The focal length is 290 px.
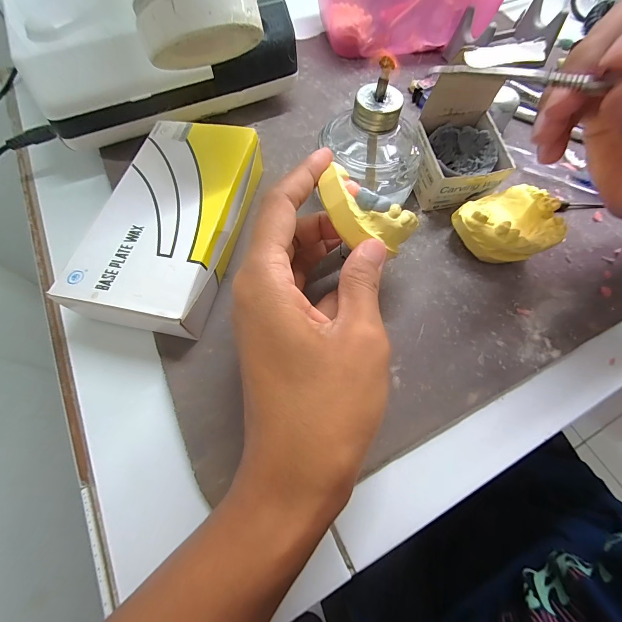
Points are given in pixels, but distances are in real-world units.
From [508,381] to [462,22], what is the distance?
0.333 metres

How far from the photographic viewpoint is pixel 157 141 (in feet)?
0.692

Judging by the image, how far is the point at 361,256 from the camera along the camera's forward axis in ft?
0.470

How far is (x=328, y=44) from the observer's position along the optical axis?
1.039ft

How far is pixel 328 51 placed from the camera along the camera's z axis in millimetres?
313

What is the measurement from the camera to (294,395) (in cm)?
10.2

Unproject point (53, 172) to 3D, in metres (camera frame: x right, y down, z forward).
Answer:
(-0.212, -0.114, 0.242)

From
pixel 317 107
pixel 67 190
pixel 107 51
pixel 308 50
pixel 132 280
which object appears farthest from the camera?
pixel 308 50

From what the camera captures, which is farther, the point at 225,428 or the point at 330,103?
the point at 330,103

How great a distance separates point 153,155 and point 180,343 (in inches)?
5.31

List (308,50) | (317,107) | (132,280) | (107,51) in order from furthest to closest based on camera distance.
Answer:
(308,50) → (317,107) → (107,51) → (132,280)

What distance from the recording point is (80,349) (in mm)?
181

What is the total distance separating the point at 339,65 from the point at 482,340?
0.308 metres

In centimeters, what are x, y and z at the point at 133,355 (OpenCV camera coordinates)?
(-10.9, 2.7, 18.0)

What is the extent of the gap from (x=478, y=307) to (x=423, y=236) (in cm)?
6.4

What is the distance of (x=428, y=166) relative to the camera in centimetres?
20.6

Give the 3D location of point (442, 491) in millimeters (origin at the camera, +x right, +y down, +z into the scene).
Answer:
(70, 97, 157)

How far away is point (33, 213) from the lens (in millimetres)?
224

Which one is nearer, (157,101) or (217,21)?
(217,21)

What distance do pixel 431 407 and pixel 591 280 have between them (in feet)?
0.500

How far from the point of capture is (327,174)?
0.146 meters

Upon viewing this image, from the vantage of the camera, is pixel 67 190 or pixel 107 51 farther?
pixel 67 190

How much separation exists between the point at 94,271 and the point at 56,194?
0.409 feet
